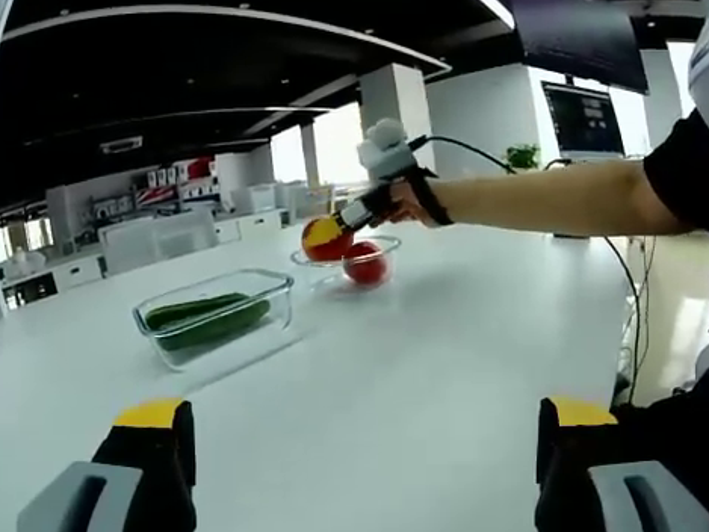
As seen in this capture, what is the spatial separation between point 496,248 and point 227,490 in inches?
23.87

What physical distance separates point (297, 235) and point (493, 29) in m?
4.026

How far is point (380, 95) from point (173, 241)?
3974mm

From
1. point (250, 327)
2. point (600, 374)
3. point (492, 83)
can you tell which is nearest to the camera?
point (600, 374)

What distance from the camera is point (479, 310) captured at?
0.359 metres

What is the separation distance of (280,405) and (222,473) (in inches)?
3.29

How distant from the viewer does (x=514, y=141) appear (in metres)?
4.037

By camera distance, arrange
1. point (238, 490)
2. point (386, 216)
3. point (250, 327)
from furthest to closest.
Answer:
point (386, 216)
point (250, 327)
point (238, 490)

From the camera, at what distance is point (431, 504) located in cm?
13.8

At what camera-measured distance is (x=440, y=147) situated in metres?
4.945

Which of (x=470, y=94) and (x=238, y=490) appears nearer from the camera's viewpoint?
(x=238, y=490)

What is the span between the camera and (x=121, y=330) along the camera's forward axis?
0.420m

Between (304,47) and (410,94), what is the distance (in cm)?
165.1

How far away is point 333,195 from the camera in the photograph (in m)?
3.003

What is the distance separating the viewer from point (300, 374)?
11.43 inches

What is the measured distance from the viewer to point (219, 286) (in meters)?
0.446

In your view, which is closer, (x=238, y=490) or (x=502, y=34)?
(x=238, y=490)

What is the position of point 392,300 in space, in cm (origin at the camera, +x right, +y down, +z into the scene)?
(5.2, 4.7, 43.8)

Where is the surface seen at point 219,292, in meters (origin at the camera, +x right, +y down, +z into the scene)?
(-0.198, 0.041, 0.441)

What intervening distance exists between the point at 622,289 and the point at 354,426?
38.2cm

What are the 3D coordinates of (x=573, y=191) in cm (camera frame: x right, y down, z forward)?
(25.5, -8.4, 30.1)

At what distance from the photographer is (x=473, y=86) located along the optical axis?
4.209m

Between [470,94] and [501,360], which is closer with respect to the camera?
[501,360]
